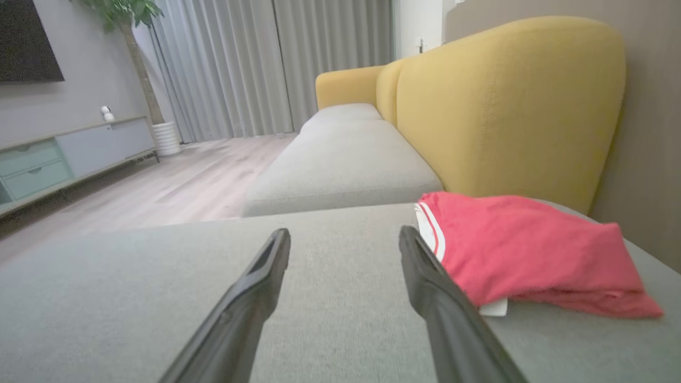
Operator: Let me know the depth of the yellow upholstered backrest at 506,104.
Robot: 55.1 cm
Operator: Is the spot at pixel 176,214 less than 300 cm out from the lens? (yes/no)
Robot: Yes
Operator: Is the camera closer to the spot at pixel 487,265 than to the spot at pixel 314,146? (yes/no)
Robot: Yes
Operator: Answer this for the image: the spot at pixel 479,164 closer to the camera than the spot at pixel 131,149? (yes/no)
Robot: Yes
Operator: At what distance from the camera does the spot at pixel 454,243 appear?
Robot: 30.1 cm
Operator: Checking: how far is the spot at pixel 142,101 from my camera right now?
Robot: 316.1 cm
